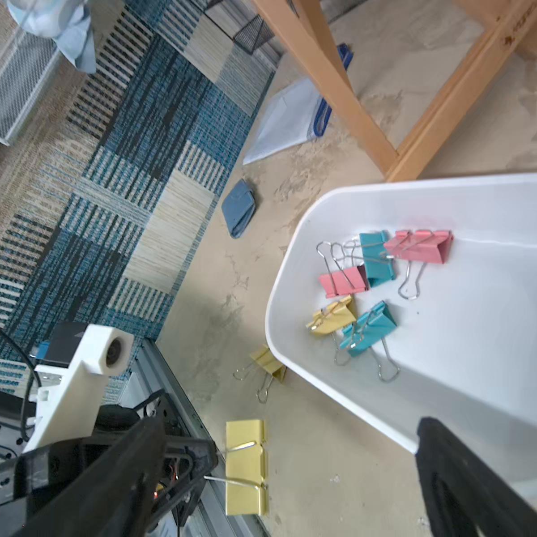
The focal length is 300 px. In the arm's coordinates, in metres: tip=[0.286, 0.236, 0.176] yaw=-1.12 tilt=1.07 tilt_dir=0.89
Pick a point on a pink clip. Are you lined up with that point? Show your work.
Pink clip: pixel (424, 245)
Going straight down, the gripper lands at: (434, 432)
Offset right in the image ≈ 0.018 m, after correcting for the viewing angle (in raw pixels, the point is left of the landing spot)
Offset up in the image ≈ 0.136 m
Image right, in the arm's axes = (cos(yaw), sin(yaw)) = (cos(-1.12), sin(-1.12)) = (0.436, -0.900)
Image up, in the arm's axes = (-sin(yaw), cos(yaw)) = (0.900, 0.436)
Move = offset right × image right + offset up × image up = 0.018 × (0.436, -0.900) + 0.136 × (0.900, 0.436) = (0.130, 0.043) m
Goal = tip + move = (0.286, 0.236) + (0.130, 0.043) = (0.416, 0.279) m
Length of the move = √(0.130² + 0.043²) = 0.137 m
Lined up (within 0.02 m)? 0.137 ≥ 0.02, so no
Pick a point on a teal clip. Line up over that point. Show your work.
Teal clip: pixel (372, 327)
Going straight down, the gripper lands at: (434, 432)
Offset right in the image ≈ -0.036 m
Offset up in the image ≈ 0.076 m
Image right, in the arm's axes = (cos(yaw), sin(yaw)) = (cos(-1.12), sin(-1.12)) = (0.436, -0.900)
Image up, in the arm's axes = (-sin(yaw), cos(yaw)) = (0.900, 0.436)
Move = offset right × image right + offset up × image up = -0.036 × (0.436, -0.900) + 0.076 × (0.900, 0.436) = (0.053, 0.066) m
Goal = tip + move = (0.286, 0.236) + (0.053, 0.066) = (0.339, 0.302) m
Length of the move = √(0.053² + 0.066²) = 0.085 m
Already lined up (within 0.02 m)? 0.085 ≥ 0.02, so no
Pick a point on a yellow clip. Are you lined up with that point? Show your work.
Yellow clip: pixel (337, 316)
Going straight down, the gripper lands at: (434, 432)
Offset right in the image ≈ -0.075 m
Offset up in the image ≈ 0.094 m
Image right, in the arm's axes = (cos(yaw), sin(yaw)) = (cos(-1.12), sin(-1.12)) = (0.436, -0.900)
Image up, in the arm's axes = (-sin(yaw), cos(yaw)) = (0.900, 0.436)
Move = offset right × image right + offset up × image up = -0.075 × (0.436, -0.900) + 0.094 × (0.900, 0.436) = (0.052, 0.108) m
Goal = tip + move = (0.286, 0.236) + (0.052, 0.108) = (0.338, 0.344) m
Length of the move = √(0.052² + 0.108²) = 0.120 m
Lined up (within 0.02 m)? 0.120 ≥ 0.02, so no
